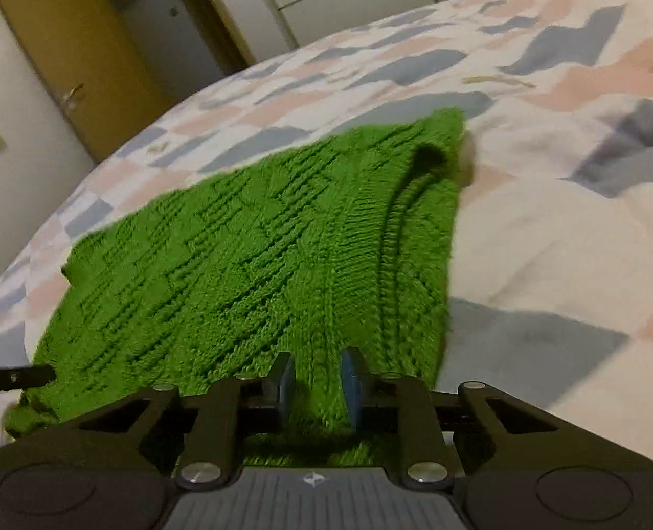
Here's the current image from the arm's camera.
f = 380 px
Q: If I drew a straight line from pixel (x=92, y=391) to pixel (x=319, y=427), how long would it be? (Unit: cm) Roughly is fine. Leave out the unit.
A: 17
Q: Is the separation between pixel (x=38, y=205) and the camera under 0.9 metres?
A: No
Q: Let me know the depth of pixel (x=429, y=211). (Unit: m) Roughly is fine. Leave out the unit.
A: 0.21
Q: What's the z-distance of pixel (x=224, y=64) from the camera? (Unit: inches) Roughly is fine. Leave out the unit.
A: 129
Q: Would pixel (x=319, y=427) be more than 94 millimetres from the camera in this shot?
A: Yes
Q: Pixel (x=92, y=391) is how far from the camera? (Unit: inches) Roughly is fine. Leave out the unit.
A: 8
